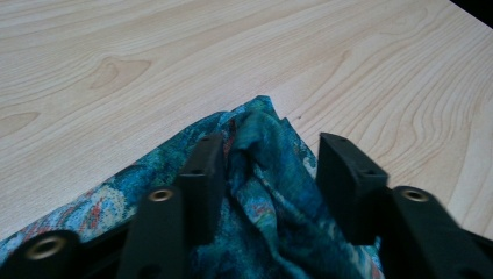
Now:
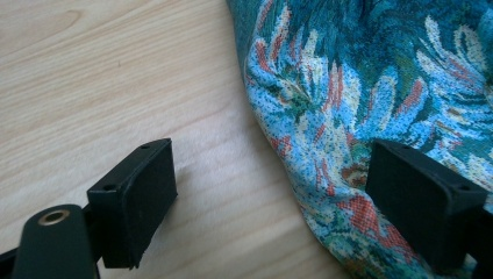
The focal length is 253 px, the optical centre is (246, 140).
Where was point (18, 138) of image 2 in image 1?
out of view
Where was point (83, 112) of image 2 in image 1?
out of view
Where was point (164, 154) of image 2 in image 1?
on the gripper
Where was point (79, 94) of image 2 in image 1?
out of view
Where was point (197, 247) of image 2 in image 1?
out of view
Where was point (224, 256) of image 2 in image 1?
out of view
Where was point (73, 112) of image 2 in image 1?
out of view
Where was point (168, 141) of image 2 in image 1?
on the gripper
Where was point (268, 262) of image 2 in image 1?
out of view
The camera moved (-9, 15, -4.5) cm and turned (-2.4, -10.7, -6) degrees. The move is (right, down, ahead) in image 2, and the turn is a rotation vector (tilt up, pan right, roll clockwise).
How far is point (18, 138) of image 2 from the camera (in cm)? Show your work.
Match in image 1: out of view, so can't triangulate
Estimated depth ≈ 11.0 cm
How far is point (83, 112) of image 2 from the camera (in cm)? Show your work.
Match in image 1: out of view, so can't triangulate
Estimated depth ≈ 11.6 cm
